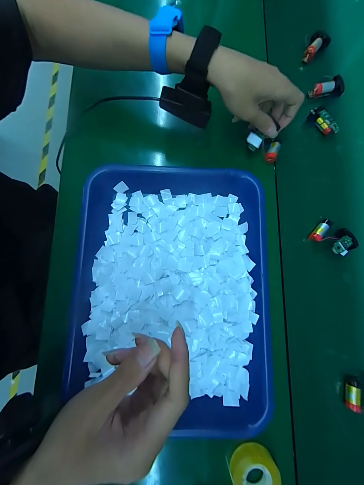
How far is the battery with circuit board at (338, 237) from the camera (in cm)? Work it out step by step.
Opposite edges: (314, 226), (354, 249)
Physical span ≈ 6.7 cm
Span in the image = √((354 − 314)² + (249 − 226)²) = 46 px
Focal length ≈ 200 px
Depth = focal length × physical span ÷ span in the image = 200 × 6.7 ÷ 46 = 29.1 cm
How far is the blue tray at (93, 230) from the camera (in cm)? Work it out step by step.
Opposite edges: (174, 168), (174, 437)
Physical span ≈ 37.0 cm
Span in the image = 437 − 168 = 269 px
Depth = focal length × physical span ÷ span in the image = 200 × 37.0 ÷ 269 = 27.5 cm
